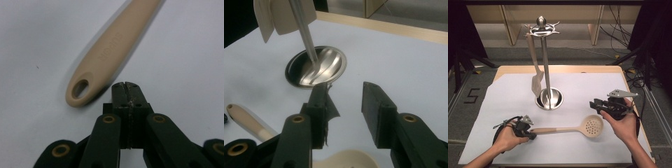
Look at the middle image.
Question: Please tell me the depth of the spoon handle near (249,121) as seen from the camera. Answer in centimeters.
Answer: approx. 26.6cm

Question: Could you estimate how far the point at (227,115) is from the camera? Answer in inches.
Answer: approx. 11.8in

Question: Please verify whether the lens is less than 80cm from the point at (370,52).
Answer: yes

